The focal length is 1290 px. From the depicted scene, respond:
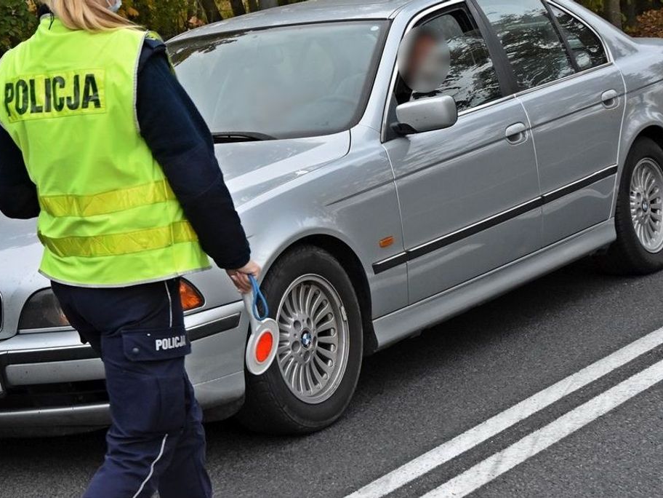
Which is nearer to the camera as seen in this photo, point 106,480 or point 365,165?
point 106,480

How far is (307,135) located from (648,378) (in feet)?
5.73

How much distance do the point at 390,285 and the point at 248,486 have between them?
1161mm

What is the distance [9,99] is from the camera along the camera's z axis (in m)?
3.46

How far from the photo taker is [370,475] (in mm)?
4561

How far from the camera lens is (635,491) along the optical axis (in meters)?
4.16

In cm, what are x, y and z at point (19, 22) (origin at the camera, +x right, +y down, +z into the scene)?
(-244, -177, 1012)

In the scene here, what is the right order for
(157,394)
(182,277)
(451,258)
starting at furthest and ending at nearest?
1. (451,258)
2. (182,277)
3. (157,394)

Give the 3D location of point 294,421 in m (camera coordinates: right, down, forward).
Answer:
(-0.14, 0.66, 4.92)

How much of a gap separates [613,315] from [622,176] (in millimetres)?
869

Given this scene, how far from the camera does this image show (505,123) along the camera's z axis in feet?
19.7

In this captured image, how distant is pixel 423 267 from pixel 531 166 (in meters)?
0.94

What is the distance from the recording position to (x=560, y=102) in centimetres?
637

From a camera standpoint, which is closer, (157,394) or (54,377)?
(157,394)

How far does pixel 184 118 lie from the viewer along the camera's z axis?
129 inches

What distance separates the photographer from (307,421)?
16.3 ft

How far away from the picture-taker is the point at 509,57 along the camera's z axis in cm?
630

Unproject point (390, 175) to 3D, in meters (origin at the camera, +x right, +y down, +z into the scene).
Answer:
(0.24, -0.31, 5.35)

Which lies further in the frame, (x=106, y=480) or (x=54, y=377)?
(x=54, y=377)

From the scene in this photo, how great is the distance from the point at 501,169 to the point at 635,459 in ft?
6.10

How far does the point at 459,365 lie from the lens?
5.82m

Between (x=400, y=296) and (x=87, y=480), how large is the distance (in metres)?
1.50

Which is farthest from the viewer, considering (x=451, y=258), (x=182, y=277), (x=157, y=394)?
(x=451, y=258)
